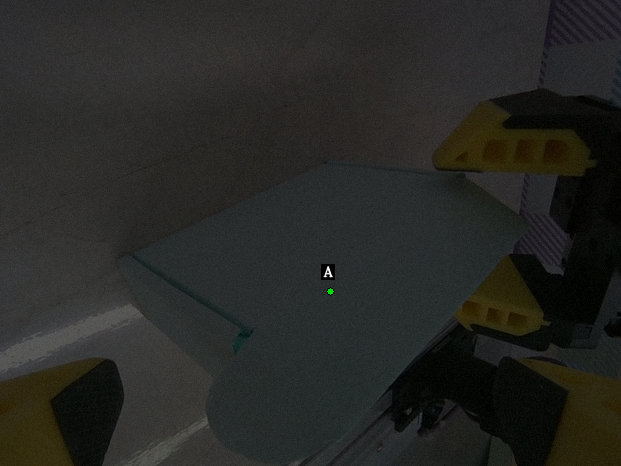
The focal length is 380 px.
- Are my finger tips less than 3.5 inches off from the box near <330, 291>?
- yes
